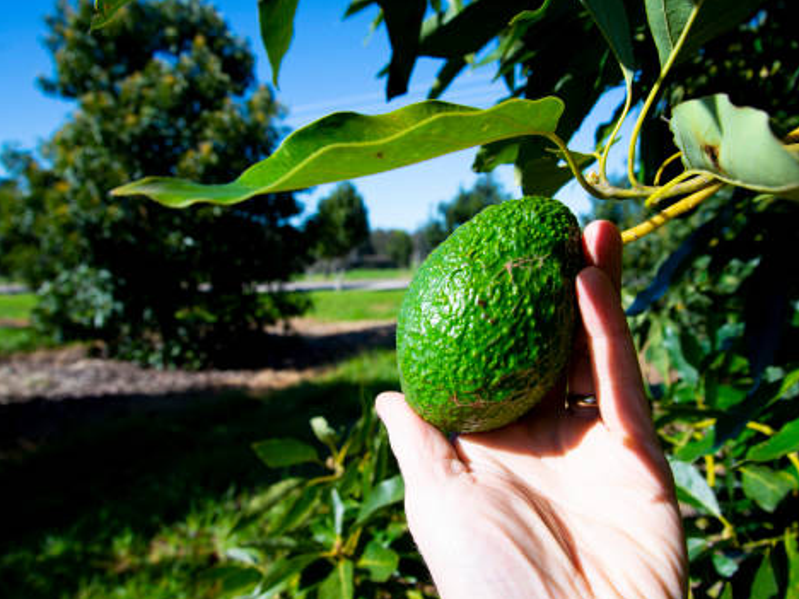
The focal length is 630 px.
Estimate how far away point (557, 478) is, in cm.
46.9
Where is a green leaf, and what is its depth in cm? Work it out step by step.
Location: (362, 149)
Edges: (113, 193), (560, 104)
Size in the image = √((560 - 113)² + (193 - 104)²) = 456 px
Physical size ≈ 18.7 cm
Distance from the camera = focal length · physical size / size in the image = 630 · 18.7 / 456 = 25.8 cm
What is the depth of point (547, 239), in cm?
40.7
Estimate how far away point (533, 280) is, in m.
0.40
